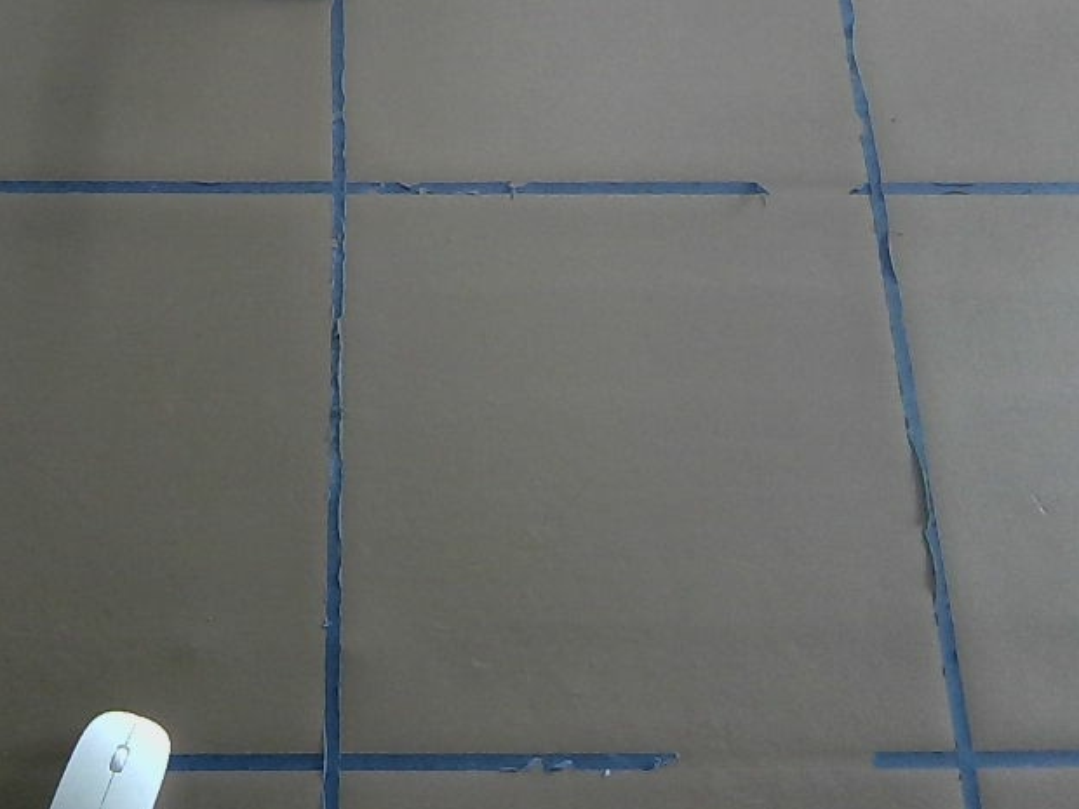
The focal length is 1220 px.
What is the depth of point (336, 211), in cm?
89.0
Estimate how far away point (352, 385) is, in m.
0.846
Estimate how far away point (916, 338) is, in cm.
85.8
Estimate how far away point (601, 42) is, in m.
0.943
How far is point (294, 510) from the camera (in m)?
0.814
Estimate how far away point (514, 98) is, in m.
0.928
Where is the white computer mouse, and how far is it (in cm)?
(113, 775), 73.2 cm
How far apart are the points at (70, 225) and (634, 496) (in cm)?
44.4
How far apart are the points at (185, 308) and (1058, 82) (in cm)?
68.8
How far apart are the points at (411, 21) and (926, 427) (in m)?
0.478
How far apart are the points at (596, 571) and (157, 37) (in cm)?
51.6
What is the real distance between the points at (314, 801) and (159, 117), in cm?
49.9
